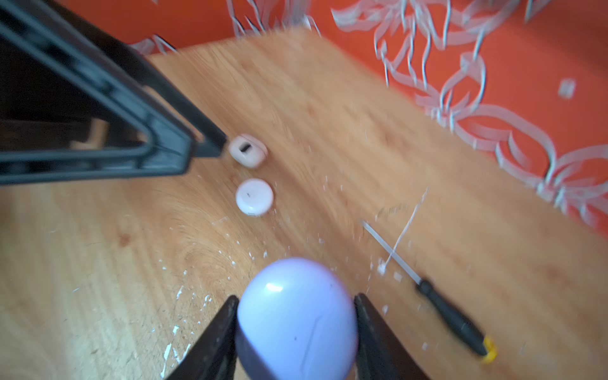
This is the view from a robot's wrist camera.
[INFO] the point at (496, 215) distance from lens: 35 cm.
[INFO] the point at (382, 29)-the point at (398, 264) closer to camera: The point at (398, 264).
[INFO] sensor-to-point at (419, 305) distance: 26 cm.
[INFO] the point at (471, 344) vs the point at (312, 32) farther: The point at (312, 32).
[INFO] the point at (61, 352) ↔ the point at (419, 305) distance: 36 cm.
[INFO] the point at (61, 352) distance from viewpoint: 19 cm.
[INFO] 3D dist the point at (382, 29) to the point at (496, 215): 45 cm.
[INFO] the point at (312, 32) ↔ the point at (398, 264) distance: 63 cm.
